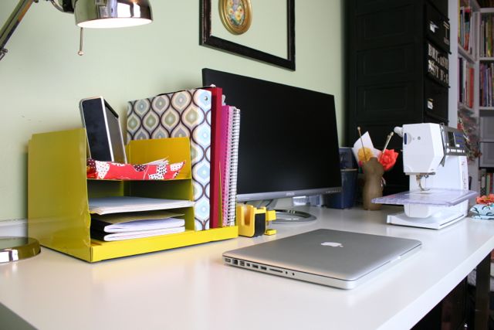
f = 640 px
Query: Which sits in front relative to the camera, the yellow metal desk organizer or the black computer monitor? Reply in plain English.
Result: The yellow metal desk organizer is nearer the lens.
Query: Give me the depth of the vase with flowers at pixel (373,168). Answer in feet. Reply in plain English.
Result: Estimated at 6.4 feet.
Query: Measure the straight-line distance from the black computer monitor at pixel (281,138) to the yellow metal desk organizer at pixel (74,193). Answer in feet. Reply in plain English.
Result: Best guess: 2.1 feet.
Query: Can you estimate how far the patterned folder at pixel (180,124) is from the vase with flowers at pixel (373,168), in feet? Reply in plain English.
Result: I get 2.5 feet.
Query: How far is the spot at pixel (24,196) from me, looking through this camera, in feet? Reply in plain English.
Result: It's 4.5 feet away.
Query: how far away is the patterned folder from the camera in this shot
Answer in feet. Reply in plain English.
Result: It's about 4.5 feet away.
